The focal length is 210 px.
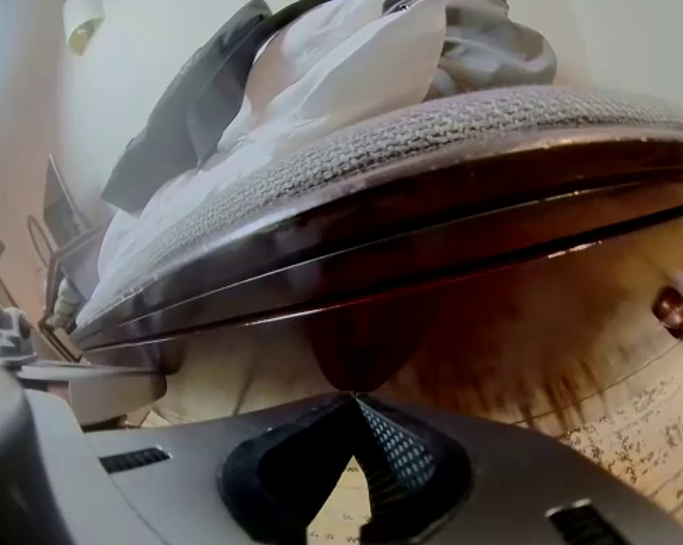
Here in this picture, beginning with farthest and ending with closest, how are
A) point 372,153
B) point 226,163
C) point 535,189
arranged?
point 226,163 → point 372,153 → point 535,189

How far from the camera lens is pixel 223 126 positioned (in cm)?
16.8

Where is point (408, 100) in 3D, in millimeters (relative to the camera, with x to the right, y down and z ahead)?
(50, -134, 135)

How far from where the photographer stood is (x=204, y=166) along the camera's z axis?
8.75 inches

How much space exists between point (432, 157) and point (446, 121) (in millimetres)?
24

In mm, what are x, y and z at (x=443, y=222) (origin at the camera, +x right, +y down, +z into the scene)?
(26, -13, 51)

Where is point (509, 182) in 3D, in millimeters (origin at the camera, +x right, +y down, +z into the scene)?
(40, -22, 41)

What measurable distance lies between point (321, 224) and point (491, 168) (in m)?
0.045

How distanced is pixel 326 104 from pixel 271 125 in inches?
1.94

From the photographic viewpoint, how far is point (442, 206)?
48mm

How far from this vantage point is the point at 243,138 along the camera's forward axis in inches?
6.88

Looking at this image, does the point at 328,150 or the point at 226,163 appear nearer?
the point at 328,150

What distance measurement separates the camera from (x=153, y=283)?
3.83 inches

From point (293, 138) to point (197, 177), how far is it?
19.3 cm

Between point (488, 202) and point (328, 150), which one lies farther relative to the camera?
point (328, 150)

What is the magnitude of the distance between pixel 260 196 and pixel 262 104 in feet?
0.472

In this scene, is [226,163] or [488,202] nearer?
[488,202]

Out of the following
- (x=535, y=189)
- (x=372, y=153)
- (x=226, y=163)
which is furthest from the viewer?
(x=226, y=163)

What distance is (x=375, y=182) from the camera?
0.165 ft

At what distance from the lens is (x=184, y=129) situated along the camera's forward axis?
0.173 metres

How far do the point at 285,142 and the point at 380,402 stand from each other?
0.578 feet

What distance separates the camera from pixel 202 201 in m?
0.170

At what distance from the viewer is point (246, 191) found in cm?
8.2
